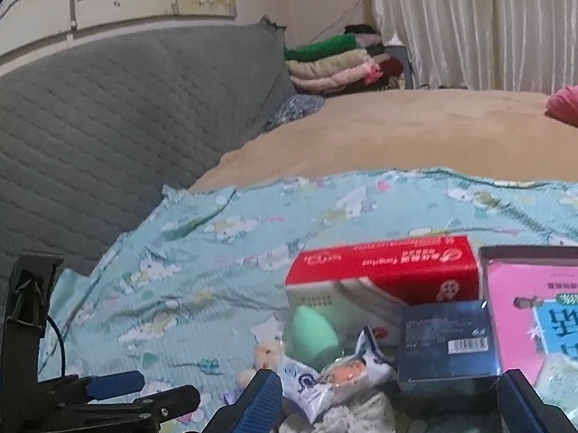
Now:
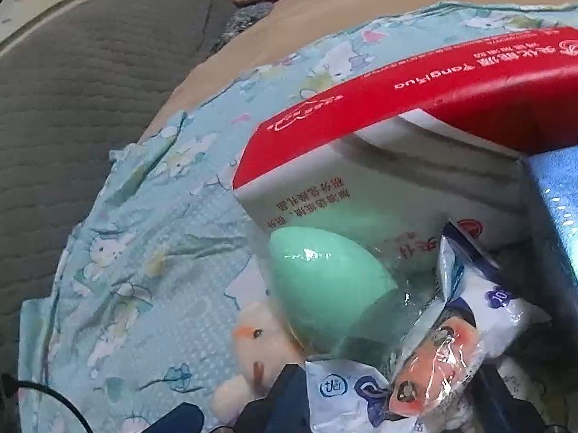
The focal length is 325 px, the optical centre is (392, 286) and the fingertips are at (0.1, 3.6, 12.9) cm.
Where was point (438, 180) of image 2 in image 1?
[370, 308]
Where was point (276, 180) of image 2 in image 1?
[304, 288]
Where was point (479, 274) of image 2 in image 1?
[372, 351]
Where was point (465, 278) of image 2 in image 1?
[366, 350]
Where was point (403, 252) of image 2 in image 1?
[349, 336]
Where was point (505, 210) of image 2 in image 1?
[398, 327]
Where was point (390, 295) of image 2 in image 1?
[336, 349]
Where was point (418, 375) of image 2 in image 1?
[335, 373]
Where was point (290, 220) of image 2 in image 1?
[304, 306]
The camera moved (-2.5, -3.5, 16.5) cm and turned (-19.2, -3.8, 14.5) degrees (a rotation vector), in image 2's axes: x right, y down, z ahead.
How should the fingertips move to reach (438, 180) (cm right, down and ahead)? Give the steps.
Same point in image 1: (370, 308)
Lens distortion: small
Without the rotation = (370, 308) rotated by (19.2, 3.8, -14.5) degrees = (383, 200)
Disparity in x = 383 - 438 = -55 px
Pixels from centre = 383 - 392 = -9 px
Depth = (focal length * move right - pixels from centre * move ahead) / disparity = (325 * (-2.5) - (-9) * 16.5) / (-55) = (-812.5 - (-148.5)) / (-55) = -664 / (-55) = 12.1 cm
Right of the camera: about 1.8 cm
Down from the camera: about -4.1 cm
From the fingertips = (right, down, depth) - fingertips = (1.8, -4.1, 12.1) - (0.1, 3.6, 12.9) = (1.7, -7.7, -0.8) cm
Between the fingers? no
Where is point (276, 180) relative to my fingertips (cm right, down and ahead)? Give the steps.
Same point in image 1: (304, 288)
Lens distortion: too large to triangulate
Depth by eye: about 11.0 cm
Right of the camera: about -4.3 cm
Down from the camera: about -3.9 cm
From the fingertips = (right, down, depth) - fingertips = (-4.3, -3.9, 11.0) - (0.1, 3.6, 12.9) = (-4.4, -7.5, -1.9) cm
Between the fingers? no
